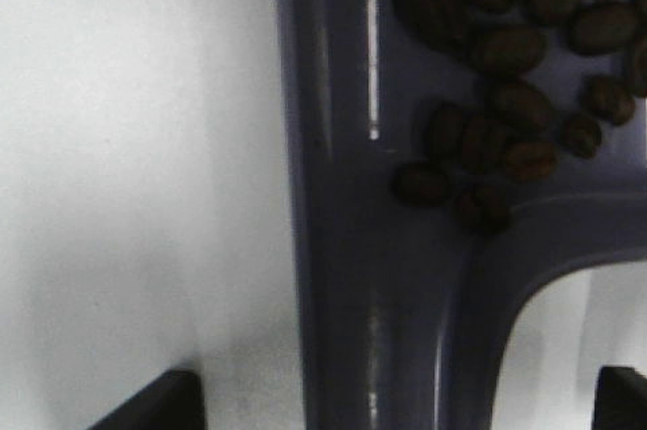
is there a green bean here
no
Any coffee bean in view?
yes
